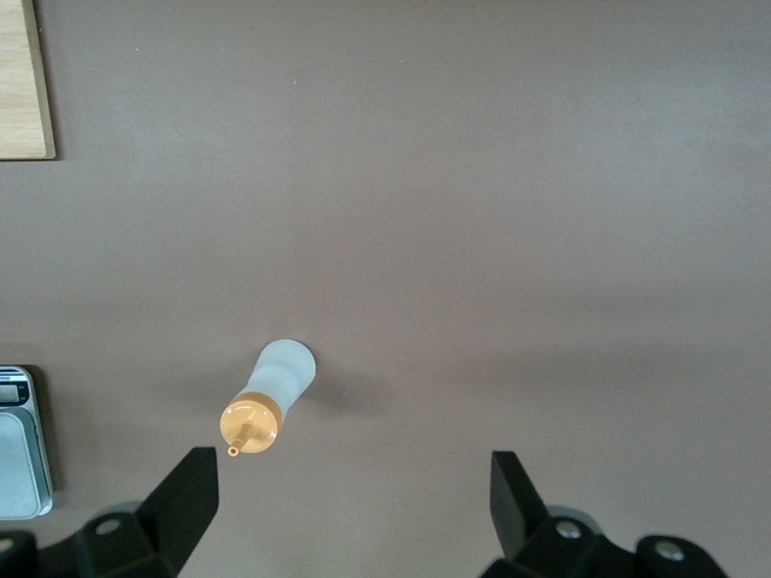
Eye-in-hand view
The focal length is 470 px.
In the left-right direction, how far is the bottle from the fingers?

10.8 cm to the left

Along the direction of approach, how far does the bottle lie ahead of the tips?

~24.6 cm

